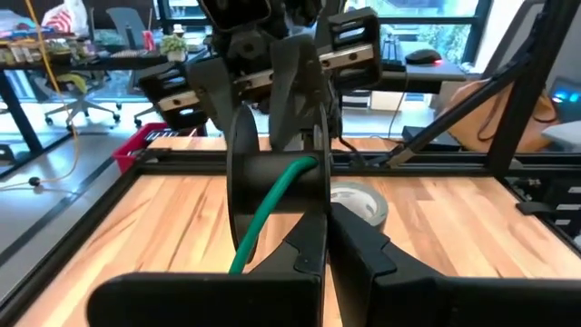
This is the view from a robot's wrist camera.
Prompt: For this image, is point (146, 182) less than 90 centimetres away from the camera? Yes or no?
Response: Yes.

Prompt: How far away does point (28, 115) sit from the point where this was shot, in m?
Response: Roughly 3.034 metres.

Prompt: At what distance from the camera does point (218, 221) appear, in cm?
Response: Roughly 48.3 centimetres.

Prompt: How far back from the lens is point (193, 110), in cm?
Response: Roughly 25.3 centimetres.

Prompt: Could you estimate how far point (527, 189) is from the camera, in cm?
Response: Roughly 61.0 centimetres.

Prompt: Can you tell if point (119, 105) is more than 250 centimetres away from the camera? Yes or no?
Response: Yes.

